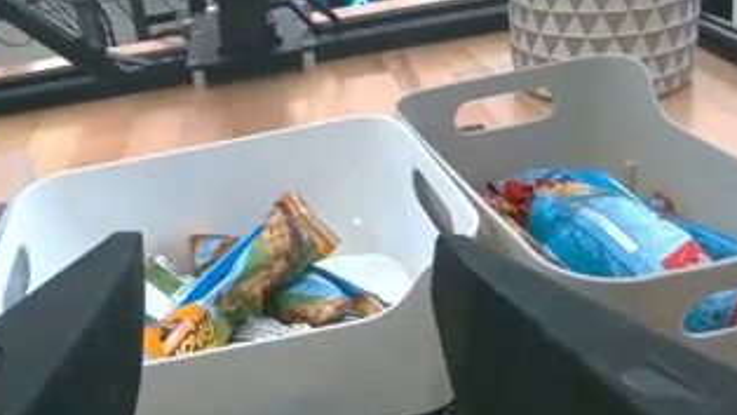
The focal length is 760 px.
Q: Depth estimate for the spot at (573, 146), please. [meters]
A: 0.468 meters.
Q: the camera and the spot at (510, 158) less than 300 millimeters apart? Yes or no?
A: No.
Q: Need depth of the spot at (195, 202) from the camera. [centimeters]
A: 39.1 centimeters.
